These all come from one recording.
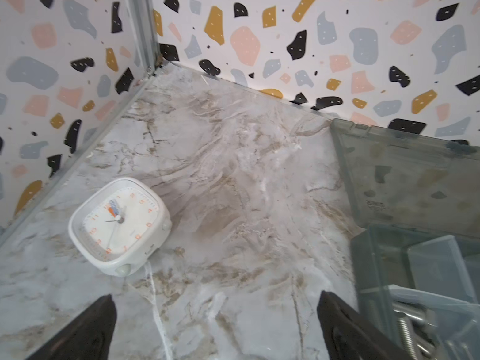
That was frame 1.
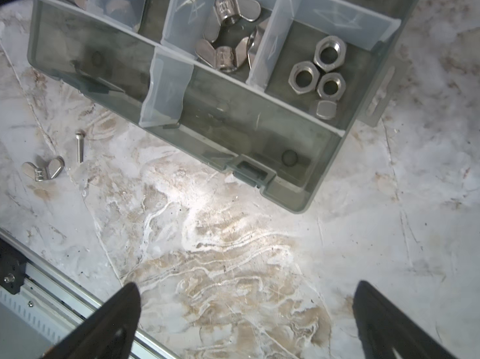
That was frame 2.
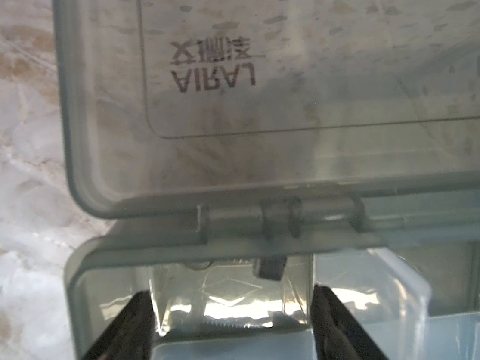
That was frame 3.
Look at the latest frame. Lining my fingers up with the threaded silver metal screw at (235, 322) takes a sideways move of 0.1 inches right.
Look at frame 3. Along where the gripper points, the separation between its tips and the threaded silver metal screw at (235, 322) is 0.7 inches.
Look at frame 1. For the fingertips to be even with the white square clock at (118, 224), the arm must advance 5.2 inches.
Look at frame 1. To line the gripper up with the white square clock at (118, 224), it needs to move 4.3 inches left.
